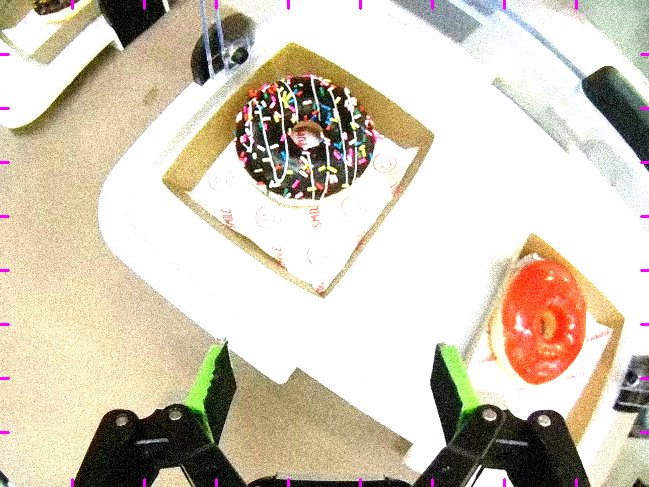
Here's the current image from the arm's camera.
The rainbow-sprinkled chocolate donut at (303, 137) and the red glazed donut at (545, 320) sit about 0.221m from each other.
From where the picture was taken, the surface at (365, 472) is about 0.235m away.
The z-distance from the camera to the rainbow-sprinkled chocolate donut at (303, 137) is 0.238m.
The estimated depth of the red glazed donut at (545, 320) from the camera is 0.241m.
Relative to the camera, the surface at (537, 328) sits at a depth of 0.227m.
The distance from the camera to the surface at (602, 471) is 0.260m.
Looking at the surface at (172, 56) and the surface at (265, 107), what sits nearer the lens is the surface at (265, 107).
